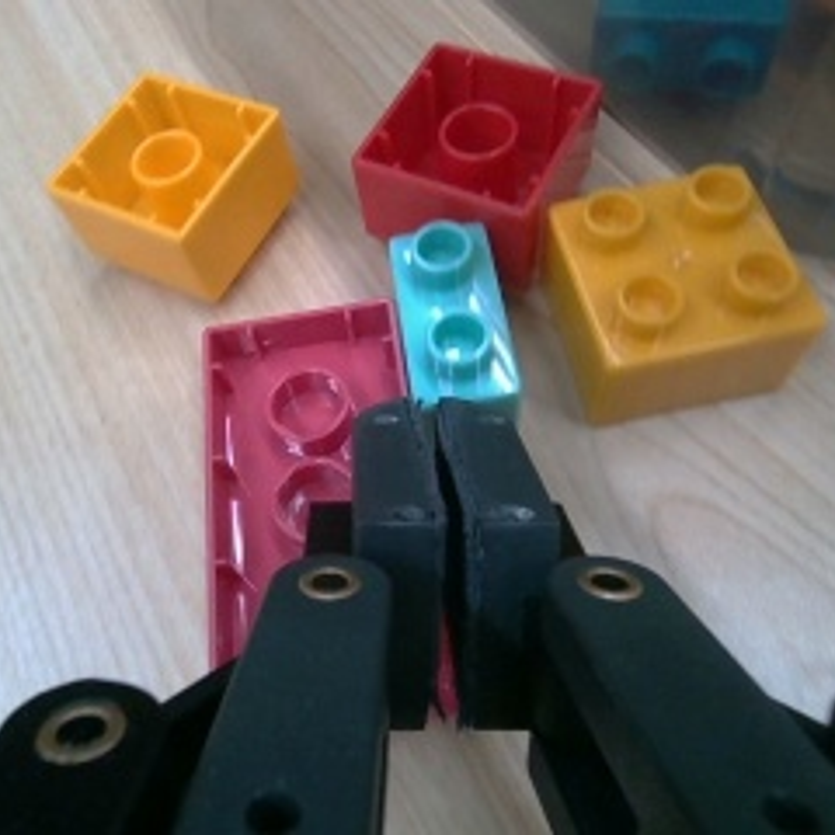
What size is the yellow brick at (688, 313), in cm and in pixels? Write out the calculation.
Actual size: about 3.4 cm
Endpoints: (659, 184), (708, 401)
Size in the image = sqrt((708 - 659)^2 + (401 - 184)^2) = 222 px
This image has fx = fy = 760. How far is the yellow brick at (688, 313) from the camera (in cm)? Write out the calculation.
Depth = focal length * actual size / size in the image = 760 * 3.4 / 222 = 11.6 cm
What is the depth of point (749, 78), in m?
0.111
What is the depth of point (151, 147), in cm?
13.6
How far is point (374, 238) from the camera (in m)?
0.145
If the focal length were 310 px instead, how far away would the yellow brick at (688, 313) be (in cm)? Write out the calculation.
Depth = focal length * actual size / size in the image = 310 * 3.4 / 222 = 4.7 cm
